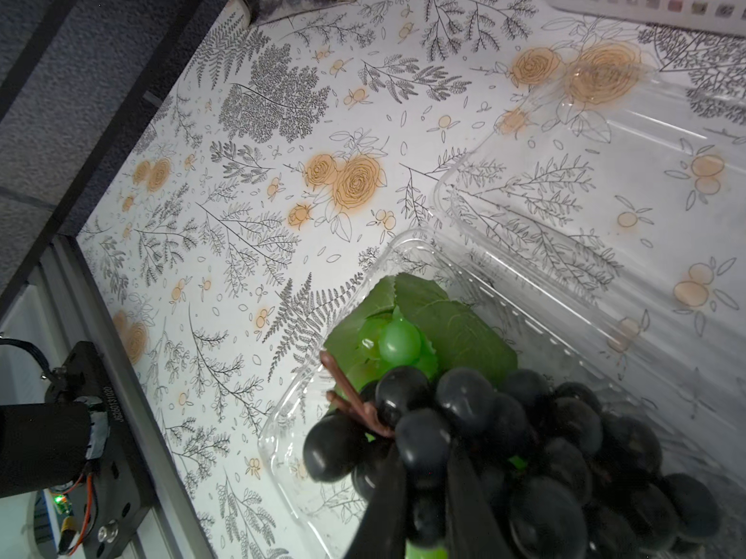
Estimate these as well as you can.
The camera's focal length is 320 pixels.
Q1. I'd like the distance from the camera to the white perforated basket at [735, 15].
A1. 6.5 in

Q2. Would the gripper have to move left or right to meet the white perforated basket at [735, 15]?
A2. right

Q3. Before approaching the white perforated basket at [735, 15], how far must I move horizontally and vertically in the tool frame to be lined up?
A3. 6.4 in to the right / 5.0 in up

